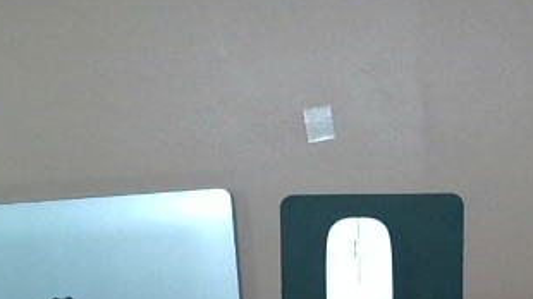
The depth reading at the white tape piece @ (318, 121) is 591 millimeters.
